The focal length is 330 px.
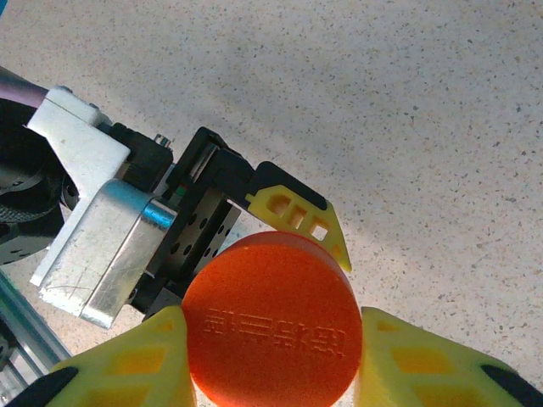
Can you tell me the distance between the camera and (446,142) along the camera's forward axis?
0.285 meters

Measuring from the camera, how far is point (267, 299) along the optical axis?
82 mm

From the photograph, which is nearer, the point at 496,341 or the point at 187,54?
the point at 496,341

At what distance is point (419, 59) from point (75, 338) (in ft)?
1.639

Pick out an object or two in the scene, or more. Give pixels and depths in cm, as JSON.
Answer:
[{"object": "orange cap", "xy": [270, 292], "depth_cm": 8.2}]

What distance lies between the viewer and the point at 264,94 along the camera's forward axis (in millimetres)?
347

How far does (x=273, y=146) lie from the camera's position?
1.114ft

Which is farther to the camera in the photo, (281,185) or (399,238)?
(399,238)

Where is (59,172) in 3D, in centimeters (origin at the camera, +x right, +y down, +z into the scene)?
(-10.8, -1.7, 16.7)

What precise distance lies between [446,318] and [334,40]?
0.276 meters

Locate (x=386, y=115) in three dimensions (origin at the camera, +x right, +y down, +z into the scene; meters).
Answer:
(0.104, -0.084, 0.304)

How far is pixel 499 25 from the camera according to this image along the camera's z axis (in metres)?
0.277

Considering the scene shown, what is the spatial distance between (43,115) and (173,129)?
0.963 ft

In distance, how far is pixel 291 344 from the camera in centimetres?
8.2

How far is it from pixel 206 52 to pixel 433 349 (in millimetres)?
384

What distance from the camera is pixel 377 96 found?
1.009 feet

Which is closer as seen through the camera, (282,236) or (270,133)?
(282,236)

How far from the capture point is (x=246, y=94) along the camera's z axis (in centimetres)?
35.4
